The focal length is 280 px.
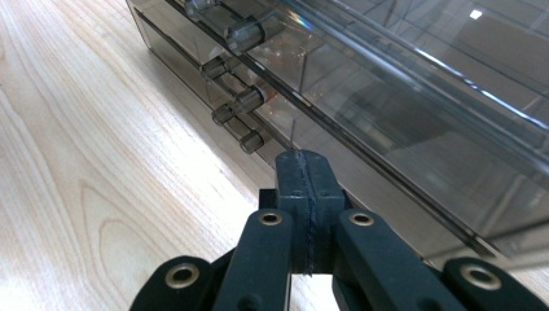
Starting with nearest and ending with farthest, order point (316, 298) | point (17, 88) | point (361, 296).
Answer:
1. point (361, 296)
2. point (316, 298)
3. point (17, 88)

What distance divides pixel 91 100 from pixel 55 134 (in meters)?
0.032

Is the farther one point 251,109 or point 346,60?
point 251,109

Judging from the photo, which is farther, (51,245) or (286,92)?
(51,245)

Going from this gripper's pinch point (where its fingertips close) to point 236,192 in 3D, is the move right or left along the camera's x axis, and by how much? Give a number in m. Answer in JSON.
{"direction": "left", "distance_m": 0.030}

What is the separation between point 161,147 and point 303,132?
4.50 inches

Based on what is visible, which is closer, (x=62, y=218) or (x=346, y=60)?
(x=346, y=60)

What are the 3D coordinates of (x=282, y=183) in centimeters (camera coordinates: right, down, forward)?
(0.3, 0.8, 8.3)

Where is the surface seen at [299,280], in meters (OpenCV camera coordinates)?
(0.013, 0.061, 0.137)

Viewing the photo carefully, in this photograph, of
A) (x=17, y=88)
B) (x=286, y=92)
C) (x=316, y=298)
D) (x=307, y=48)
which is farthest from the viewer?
(x=17, y=88)

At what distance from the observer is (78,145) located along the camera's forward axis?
178 mm

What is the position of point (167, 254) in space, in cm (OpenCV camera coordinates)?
(-5.5, 5.2, 14.6)

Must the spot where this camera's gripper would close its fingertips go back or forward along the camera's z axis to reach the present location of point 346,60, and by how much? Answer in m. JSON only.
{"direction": "back", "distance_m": 0.035}

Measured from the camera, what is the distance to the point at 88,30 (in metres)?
0.231

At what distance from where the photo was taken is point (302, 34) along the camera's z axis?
8.3 cm

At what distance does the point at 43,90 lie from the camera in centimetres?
20.0

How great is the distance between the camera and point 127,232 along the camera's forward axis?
0.152 metres

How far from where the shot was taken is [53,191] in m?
0.163

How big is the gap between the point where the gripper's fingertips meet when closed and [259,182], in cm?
5.6

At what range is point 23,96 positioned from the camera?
0.649 feet

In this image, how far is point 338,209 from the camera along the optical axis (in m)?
0.076

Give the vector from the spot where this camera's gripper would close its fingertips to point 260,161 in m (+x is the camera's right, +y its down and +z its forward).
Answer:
(-0.017, -0.003, 0.059)

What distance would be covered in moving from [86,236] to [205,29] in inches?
4.92

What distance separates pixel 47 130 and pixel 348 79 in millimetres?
199

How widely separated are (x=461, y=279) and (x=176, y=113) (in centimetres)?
17.8

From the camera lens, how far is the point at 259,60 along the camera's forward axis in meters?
0.108

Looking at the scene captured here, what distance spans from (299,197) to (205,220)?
9.3 centimetres
